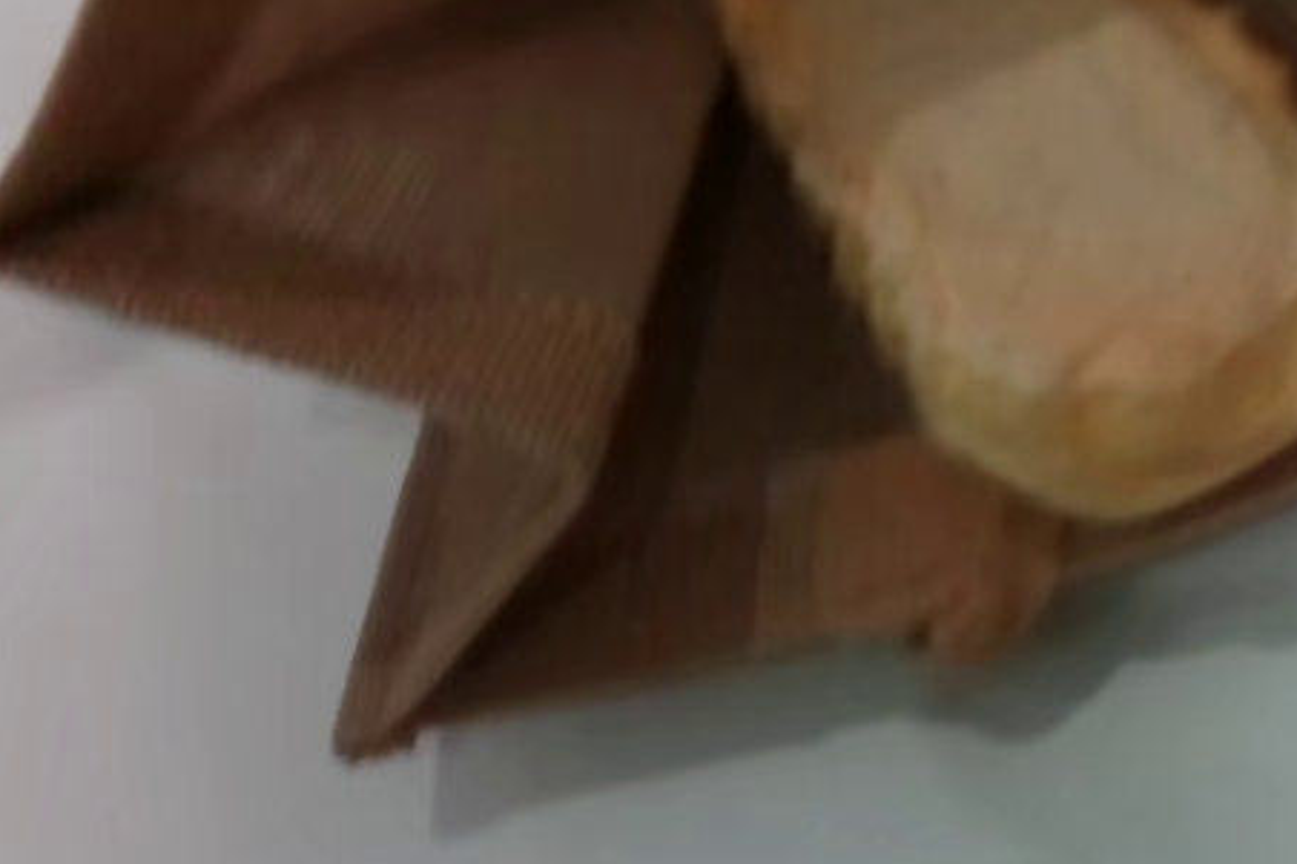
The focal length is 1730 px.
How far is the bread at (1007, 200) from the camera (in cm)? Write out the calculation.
Real span ≈ 6.2 cm
Edge pixels: (849, 291), (1263, 55)
Span in pixels = √((1263 - 849)² + (291 - 55)²) = 477 px
Depth = focal length × real span / span in pixels = 1730 × 6.2 / 477 = 22.5 cm
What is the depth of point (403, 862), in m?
0.28
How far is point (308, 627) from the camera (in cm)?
31.9
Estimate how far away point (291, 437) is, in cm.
34.5
